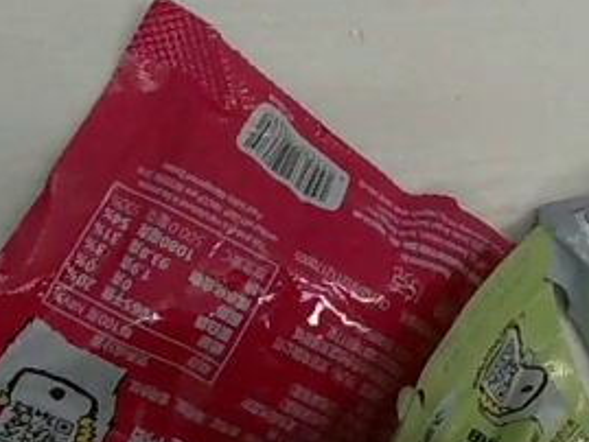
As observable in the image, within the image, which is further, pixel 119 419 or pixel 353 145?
pixel 353 145

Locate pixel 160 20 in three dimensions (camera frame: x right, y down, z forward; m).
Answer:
(-0.023, -0.035, 0.160)

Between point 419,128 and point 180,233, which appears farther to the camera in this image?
point 419,128

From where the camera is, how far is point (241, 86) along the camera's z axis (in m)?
0.16

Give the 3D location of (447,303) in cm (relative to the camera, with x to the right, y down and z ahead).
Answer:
(3.0, 1.6, 16.4)

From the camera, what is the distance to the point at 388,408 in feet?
0.52

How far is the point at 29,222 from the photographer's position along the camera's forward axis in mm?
151

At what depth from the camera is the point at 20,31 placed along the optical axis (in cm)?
15.8

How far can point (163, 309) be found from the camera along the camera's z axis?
0.490 feet

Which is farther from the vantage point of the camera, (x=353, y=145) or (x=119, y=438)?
(x=353, y=145)

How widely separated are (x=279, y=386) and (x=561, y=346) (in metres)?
0.06

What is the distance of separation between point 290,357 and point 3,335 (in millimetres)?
47

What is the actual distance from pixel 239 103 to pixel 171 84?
12 mm

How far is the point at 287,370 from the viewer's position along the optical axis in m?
0.15

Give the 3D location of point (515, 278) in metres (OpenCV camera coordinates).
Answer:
(0.042, 0.011, 0.160)

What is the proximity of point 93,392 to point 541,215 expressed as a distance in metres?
0.10

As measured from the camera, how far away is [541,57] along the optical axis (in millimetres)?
185

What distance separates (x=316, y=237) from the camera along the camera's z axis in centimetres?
15.8

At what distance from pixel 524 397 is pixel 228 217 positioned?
2.59 inches

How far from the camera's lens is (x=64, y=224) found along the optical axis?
0.495 feet

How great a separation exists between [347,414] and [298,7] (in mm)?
78
